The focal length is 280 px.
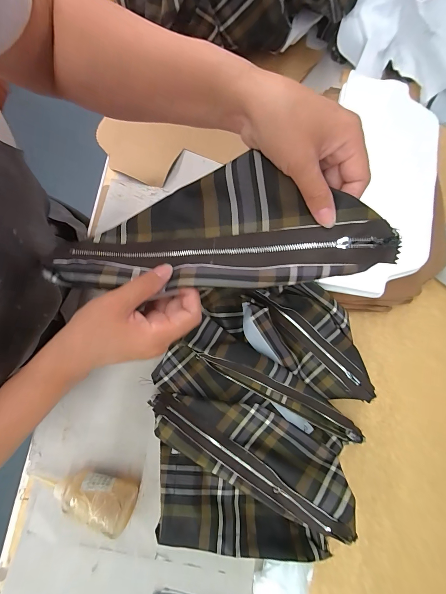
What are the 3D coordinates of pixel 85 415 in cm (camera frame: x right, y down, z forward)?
(-23.7, 20.5, 47.9)

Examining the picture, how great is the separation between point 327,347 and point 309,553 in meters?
0.291

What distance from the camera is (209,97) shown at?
0.217 metres

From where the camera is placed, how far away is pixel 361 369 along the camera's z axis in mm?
442

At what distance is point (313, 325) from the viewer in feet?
1.540

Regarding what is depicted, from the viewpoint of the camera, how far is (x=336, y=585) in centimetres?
41.3

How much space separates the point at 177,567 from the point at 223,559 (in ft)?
0.227

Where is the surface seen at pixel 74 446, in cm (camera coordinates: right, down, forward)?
(-24.5, 24.7, 45.7)

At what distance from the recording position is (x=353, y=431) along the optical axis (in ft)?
1.423

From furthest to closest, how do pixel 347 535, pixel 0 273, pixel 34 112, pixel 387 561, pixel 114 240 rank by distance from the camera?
pixel 34 112 > pixel 387 561 > pixel 347 535 > pixel 114 240 > pixel 0 273

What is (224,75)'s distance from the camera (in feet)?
0.666

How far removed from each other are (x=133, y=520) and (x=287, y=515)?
23.7cm

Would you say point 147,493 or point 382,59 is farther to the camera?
point 382,59

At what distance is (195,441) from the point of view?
0.423 m

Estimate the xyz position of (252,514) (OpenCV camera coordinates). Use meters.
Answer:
(0.043, 0.323, 0.412)

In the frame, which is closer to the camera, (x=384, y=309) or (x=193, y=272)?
(x=193, y=272)

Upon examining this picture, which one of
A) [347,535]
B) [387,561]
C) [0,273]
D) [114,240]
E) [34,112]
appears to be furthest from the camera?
[34,112]

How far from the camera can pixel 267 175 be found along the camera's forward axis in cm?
23.6

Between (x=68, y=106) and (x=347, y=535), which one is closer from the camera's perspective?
(x=347, y=535)

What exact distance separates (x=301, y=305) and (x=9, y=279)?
38.8 centimetres

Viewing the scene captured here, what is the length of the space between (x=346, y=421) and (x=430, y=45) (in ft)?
2.367

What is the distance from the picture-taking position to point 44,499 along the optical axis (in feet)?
1.425

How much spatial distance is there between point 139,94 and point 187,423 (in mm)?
419
